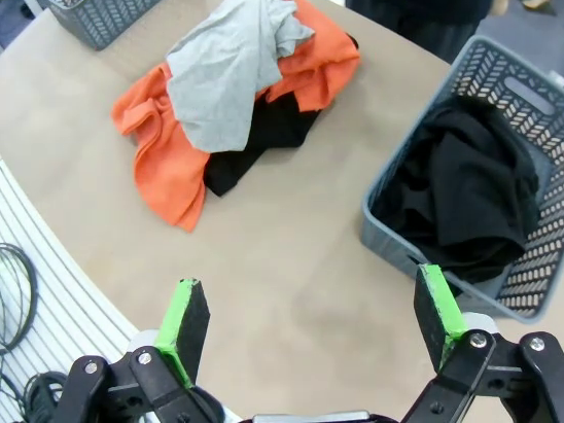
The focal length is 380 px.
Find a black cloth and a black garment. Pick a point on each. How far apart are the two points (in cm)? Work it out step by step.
Black cloth: pixel (458, 199), depth ≈ 31.9 cm
Black garment: pixel (280, 127), depth ≈ 48.4 cm
Gap across the image ≈ 19.8 cm
Depth gap = 48.4 − 31.9 = 16.5 cm
Distance = √(gap across the image² + depth gap²) = √(19.8² + 16.5²) = 25.8 cm
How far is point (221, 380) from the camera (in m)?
0.395
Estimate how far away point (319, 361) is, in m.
0.410
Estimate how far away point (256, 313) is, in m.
0.428
